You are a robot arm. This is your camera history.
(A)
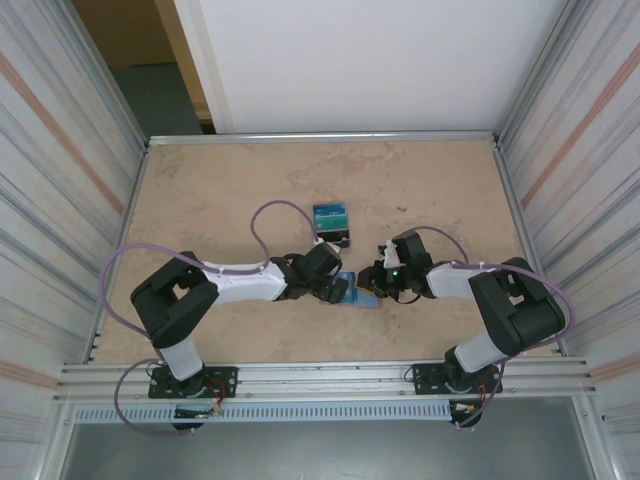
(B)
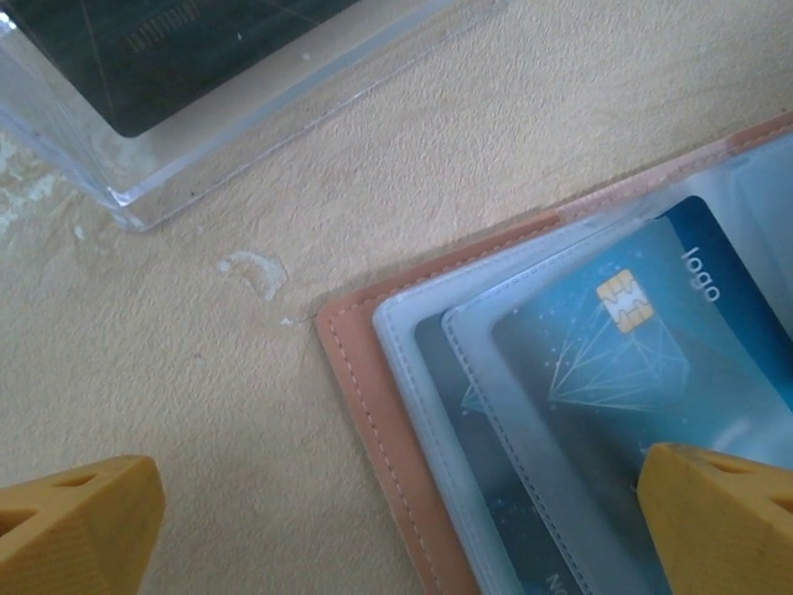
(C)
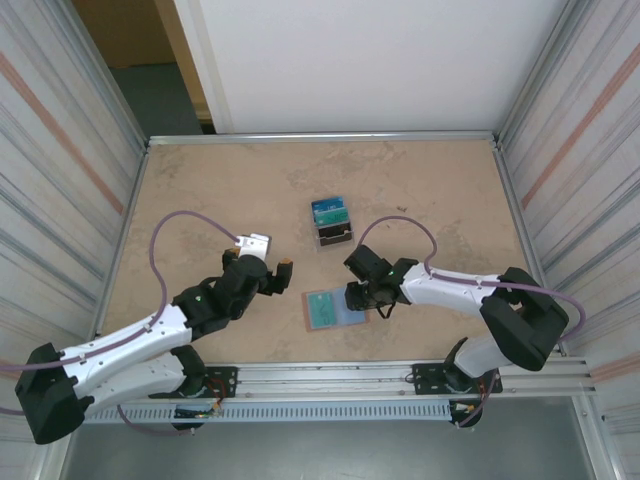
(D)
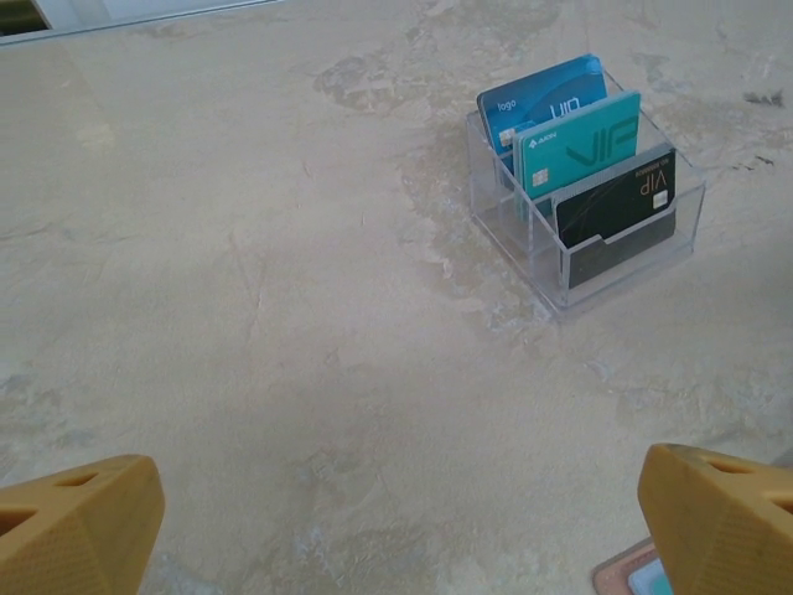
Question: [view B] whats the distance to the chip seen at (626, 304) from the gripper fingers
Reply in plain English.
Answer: Measured at the fingertips, my distance to the chip seen at (626, 304) is 5.6 cm.

